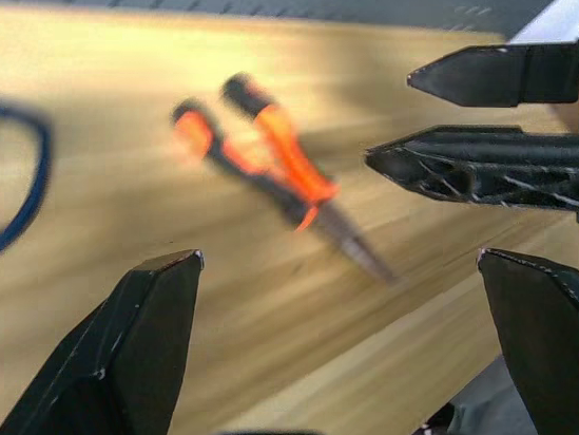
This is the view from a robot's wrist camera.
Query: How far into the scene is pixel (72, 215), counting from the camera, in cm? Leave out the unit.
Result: 19
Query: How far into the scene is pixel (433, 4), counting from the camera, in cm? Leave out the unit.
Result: 38
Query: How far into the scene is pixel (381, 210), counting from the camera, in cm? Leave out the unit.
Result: 27
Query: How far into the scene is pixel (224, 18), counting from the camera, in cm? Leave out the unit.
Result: 28
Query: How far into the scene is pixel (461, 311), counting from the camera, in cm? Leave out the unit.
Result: 26
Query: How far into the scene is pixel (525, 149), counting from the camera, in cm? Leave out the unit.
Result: 12
